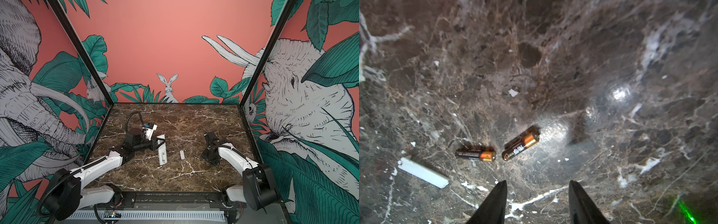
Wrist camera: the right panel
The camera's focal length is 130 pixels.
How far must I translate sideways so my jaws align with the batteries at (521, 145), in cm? left by 1.3
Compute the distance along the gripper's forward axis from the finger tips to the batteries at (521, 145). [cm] 2.9
